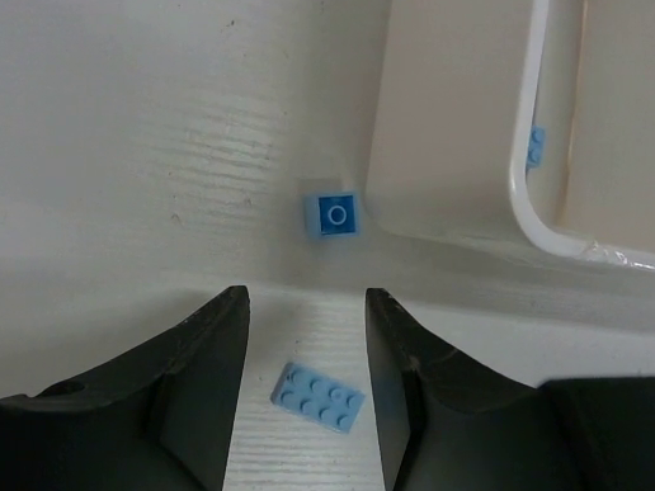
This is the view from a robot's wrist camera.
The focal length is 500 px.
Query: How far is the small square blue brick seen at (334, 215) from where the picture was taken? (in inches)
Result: Approximately 7 inches.
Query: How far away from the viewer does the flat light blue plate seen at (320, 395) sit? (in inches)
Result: Approximately 7 inches.
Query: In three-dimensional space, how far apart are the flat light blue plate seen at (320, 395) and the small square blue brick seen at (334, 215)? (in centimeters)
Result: Approximately 6 centimeters.
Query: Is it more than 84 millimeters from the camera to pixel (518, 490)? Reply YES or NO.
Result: NO.
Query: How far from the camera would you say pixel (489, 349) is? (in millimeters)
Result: Approximately 206 millimeters.
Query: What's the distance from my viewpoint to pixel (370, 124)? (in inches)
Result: Approximately 7 inches.
